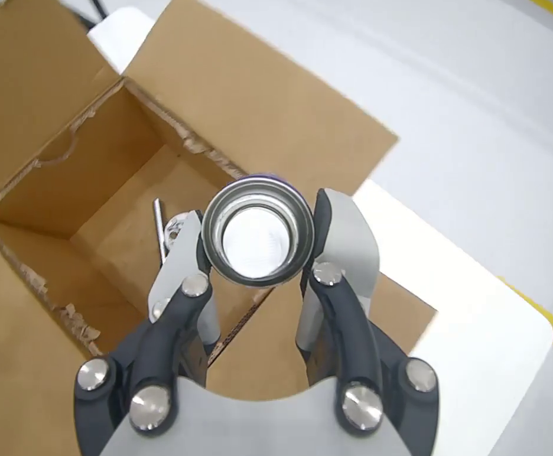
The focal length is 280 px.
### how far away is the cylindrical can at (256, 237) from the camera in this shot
Somewhere near 10.1cm.

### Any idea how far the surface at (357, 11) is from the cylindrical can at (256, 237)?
About 160.8cm.

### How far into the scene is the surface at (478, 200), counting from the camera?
About 111.2cm from the camera.

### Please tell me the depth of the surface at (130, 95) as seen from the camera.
Roughly 34.7cm.

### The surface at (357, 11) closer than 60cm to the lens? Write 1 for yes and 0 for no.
0

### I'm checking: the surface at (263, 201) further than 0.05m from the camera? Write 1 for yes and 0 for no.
1

